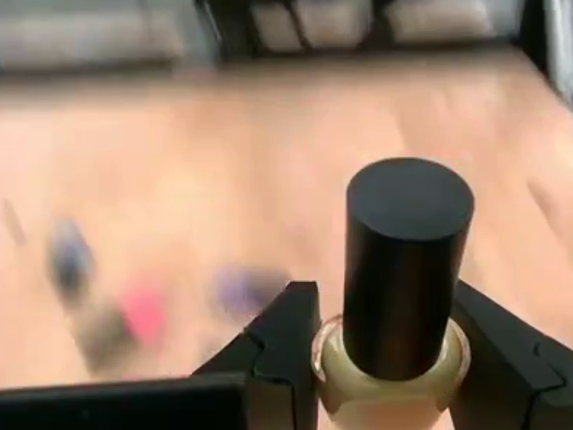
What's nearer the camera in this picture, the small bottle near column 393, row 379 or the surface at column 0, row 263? the small bottle near column 393, row 379
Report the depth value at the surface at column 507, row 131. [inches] 17.3 inches
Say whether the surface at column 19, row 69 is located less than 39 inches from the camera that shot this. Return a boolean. true
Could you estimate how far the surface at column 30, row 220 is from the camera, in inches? 16.0 inches
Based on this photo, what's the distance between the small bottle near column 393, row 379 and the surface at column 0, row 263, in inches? 14.8 inches
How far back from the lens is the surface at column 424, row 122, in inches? 18.2 inches
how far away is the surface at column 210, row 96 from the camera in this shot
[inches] 20.9 inches
